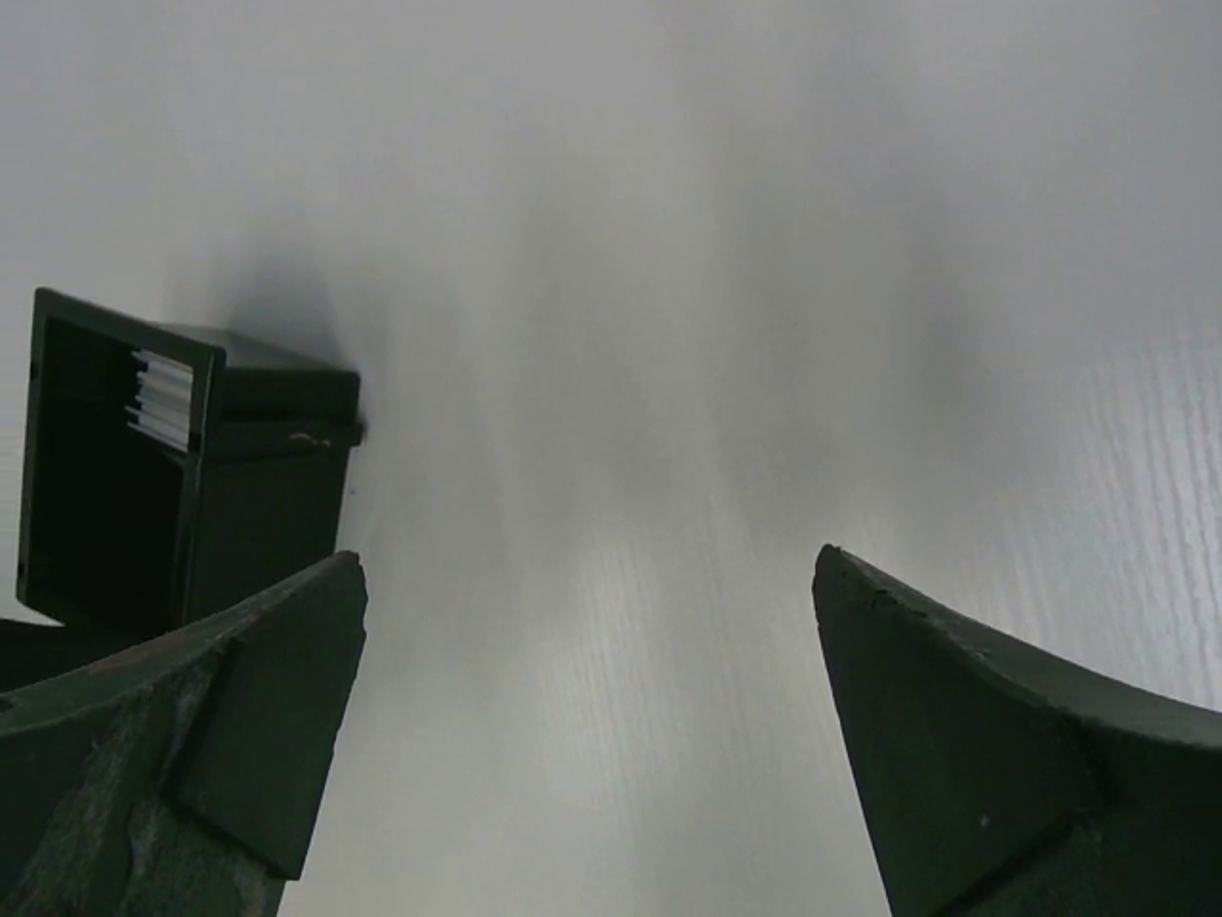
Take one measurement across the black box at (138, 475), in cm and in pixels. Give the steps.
True size: about 13.2 cm
Opposite edges: (26, 449), (336, 523)
Apparent size = sqrt((336 - 26)^2 + (523 - 449)^2) = 319 px
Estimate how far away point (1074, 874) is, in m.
0.070
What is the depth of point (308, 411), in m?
0.304
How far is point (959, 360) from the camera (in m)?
0.215
